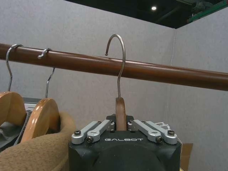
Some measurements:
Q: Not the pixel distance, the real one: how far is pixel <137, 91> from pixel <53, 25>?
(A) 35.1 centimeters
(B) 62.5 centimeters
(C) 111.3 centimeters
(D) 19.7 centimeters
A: (B)
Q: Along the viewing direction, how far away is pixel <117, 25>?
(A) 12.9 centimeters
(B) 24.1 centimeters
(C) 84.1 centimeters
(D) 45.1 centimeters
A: (C)
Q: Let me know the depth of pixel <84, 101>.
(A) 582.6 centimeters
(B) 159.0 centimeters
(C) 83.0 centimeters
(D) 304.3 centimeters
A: (C)
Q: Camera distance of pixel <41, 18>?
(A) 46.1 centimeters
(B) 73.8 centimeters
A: (B)
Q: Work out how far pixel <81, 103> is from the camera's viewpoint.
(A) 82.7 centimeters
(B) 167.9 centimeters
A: (A)
